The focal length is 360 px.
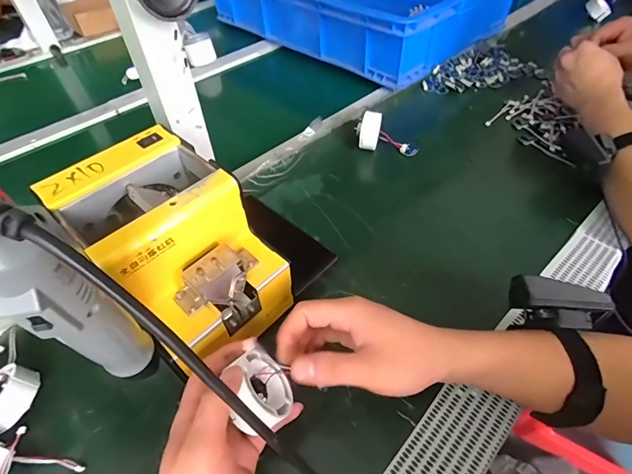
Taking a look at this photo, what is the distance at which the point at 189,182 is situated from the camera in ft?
1.210

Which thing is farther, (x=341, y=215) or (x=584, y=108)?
(x=584, y=108)

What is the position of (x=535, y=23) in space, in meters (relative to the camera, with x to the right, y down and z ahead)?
(0.514, -0.499, 0.847)

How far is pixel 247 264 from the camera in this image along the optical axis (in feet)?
1.057

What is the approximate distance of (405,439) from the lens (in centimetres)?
30.5

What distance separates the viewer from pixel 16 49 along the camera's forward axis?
2.694 feet

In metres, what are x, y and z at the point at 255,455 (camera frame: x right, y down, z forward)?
(-0.046, 0.164, 0.272)

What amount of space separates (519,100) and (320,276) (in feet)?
1.664

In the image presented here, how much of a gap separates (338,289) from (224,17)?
834 mm

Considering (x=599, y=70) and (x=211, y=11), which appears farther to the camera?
(x=211, y=11)

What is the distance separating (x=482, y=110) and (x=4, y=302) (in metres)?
0.695

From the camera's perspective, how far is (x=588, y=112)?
54.6 centimetres

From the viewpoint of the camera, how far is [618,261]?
426 millimetres

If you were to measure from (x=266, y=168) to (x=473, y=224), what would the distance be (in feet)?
0.937

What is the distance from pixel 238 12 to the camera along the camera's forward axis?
0.863m

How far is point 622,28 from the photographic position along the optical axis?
57.6 centimetres

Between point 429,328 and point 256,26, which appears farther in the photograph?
point 256,26

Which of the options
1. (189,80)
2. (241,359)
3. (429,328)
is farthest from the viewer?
(189,80)

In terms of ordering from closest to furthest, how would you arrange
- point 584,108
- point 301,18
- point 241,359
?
point 241,359
point 584,108
point 301,18

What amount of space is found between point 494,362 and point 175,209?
27.0 cm

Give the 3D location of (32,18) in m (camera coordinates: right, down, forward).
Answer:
(-0.613, -0.473, 0.785)

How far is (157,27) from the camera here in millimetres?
323

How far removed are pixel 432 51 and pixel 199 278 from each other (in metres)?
0.622
